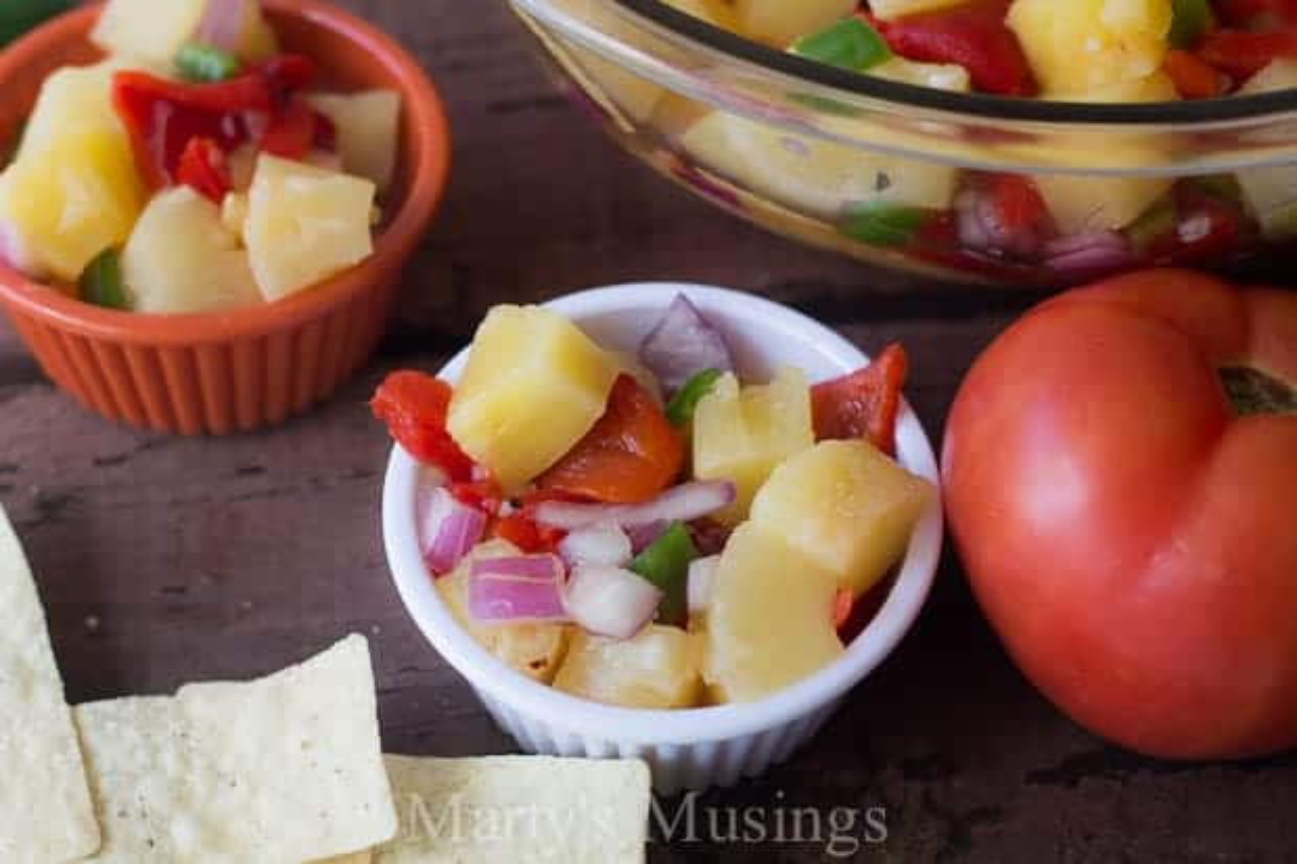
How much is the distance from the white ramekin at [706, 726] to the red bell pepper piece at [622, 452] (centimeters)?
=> ~5.1 cm
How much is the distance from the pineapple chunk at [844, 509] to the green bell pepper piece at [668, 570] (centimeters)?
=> ~3.0 cm
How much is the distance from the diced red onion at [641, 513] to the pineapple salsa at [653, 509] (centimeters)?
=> ~0.2 cm
